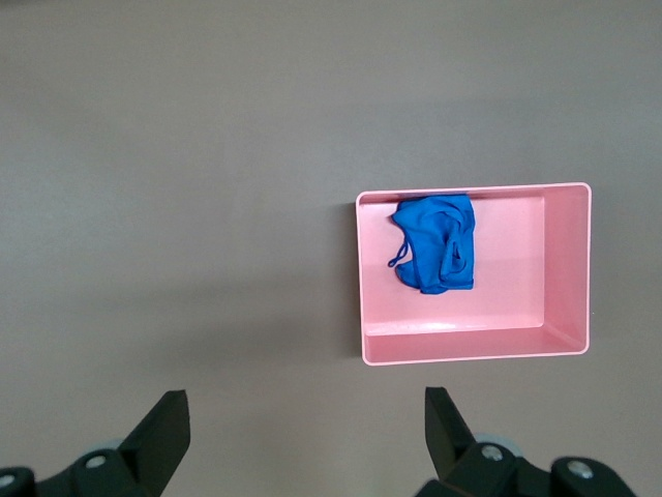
<question>please estimate depth for the blue wad @ (440, 258)
(in millimetres)</question>
<answer>618mm</answer>
<question>From this vantage point, how far off is the pink bin @ (465, 345) (millimetres)?</question>
<answer>616mm</answer>
<question>What's the depth to the point at (468, 80) (millimetres)?</question>
<answer>625mm</answer>
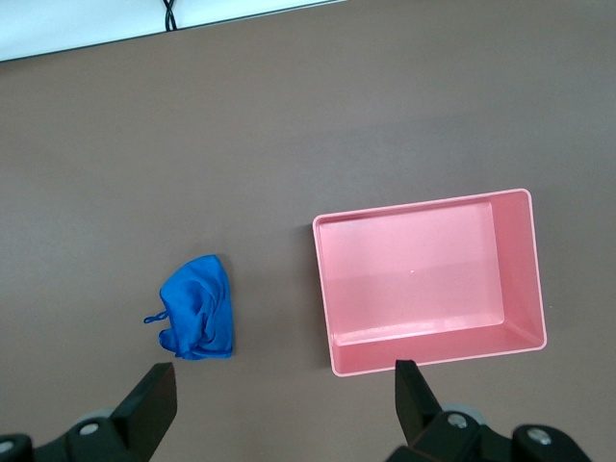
<question>please estimate depth for the bright blue cloth wad @ (197, 308)
(in millimetres)</question>
<answer>621mm</answer>
<question>From this vantage point, how far off is the point at (276, 150) (millimetres)?</question>
<answer>641mm</answer>
<question>What's the depth to the point at (77, 89) (millimetres)?</question>
<answer>638mm</answer>
